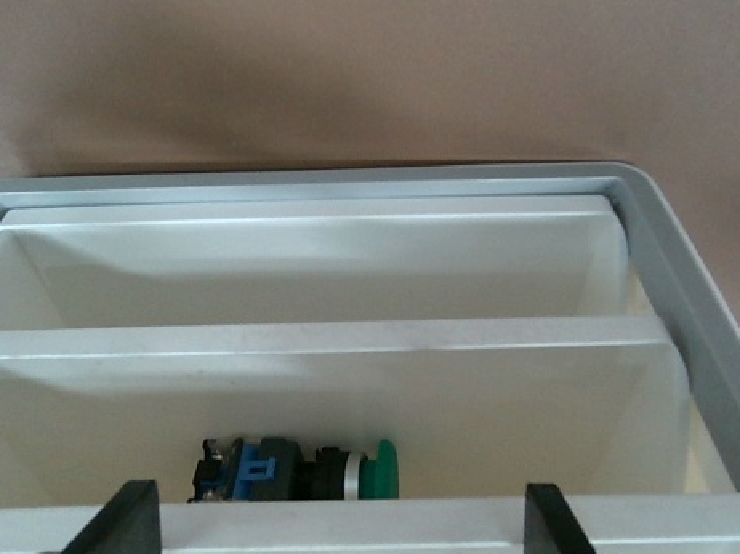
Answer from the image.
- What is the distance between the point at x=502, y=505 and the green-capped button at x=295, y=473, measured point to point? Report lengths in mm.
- 102 millimeters
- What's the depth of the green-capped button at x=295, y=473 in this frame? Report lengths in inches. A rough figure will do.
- 10 inches
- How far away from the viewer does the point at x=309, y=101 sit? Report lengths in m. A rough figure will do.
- 0.24 meters
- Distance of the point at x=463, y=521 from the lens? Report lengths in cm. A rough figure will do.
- 16 centimeters
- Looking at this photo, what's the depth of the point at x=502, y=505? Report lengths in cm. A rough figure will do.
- 16 centimeters
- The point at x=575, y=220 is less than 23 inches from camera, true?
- yep
